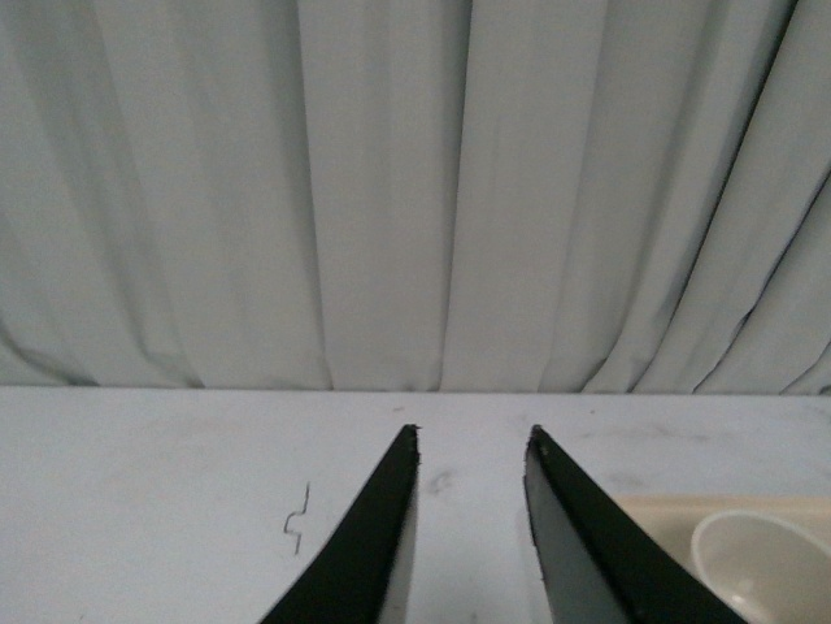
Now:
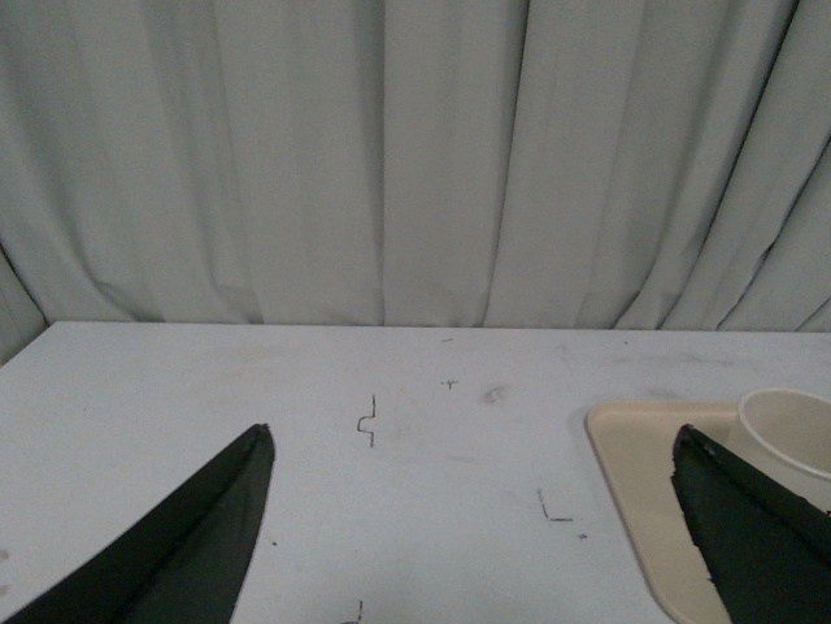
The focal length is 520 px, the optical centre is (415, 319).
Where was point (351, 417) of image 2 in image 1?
[279, 514]
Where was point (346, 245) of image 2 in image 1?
[281, 314]
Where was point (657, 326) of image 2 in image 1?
[629, 390]
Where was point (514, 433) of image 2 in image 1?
[456, 535]
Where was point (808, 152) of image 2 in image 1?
[787, 218]
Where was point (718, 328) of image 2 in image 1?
[695, 391]
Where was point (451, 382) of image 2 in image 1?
hidden
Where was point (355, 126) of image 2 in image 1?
[279, 194]
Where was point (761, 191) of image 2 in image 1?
[736, 258]
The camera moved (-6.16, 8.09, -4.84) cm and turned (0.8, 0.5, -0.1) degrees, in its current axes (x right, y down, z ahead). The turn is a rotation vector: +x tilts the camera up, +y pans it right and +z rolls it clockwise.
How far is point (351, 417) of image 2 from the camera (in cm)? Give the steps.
In image 1: (279, 514)
Lens distortion: small
With the camera's turn undone = (279, 514) rotated by (-0.8, -0.5, 0.1) degrees = (273, 523)
Shift in y = 523 - 417 = 106 px
Pixels from centre = 523 - 319 = 204 px
Depth = (focal length · move down - pixels from centre · move ahead) / shift = (520 · 8.09 - 204 · (-4.84)) / 106 = (4206.8 - (-987.36)) / 106 = 5194.16 / 106 = 49.0 cm
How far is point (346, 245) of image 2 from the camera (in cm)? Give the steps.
In image 1: (281, 314)
Lens distortion: small
With the camera's turn undone = (281, 314) rotated by (-0.8, -0.5, 0.1) degrees = (276, 321)
Shift in y = 321 - 245 = 76 px
Pixels from centre = 321 - 319 = 2 px
Depth = (focal length · move down - pixels from centre · move ahead) / shift = (520 · 8.09 - 2 · (-4.84)) / 76 = (4206.8 - (-9.68)) / 76 = 4216.48 / 76 = 55.5 cm
